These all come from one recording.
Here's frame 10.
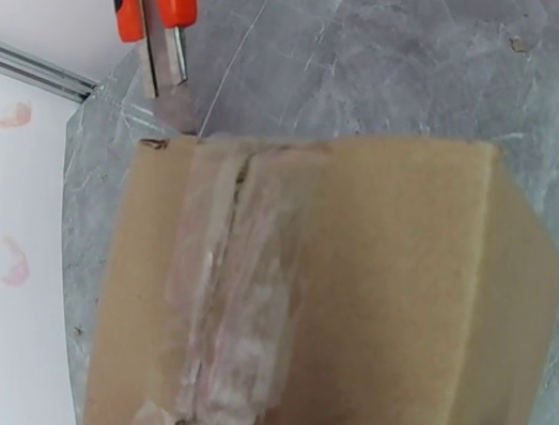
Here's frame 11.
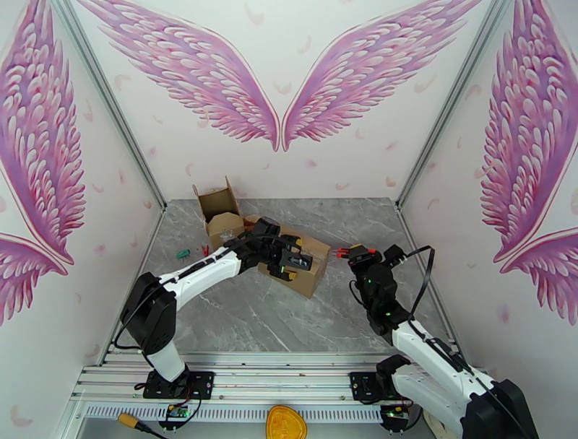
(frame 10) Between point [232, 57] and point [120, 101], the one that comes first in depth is point [232, 57].
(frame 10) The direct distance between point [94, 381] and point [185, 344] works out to 51 millimetres.
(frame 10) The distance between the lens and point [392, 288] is 95 millimetres.
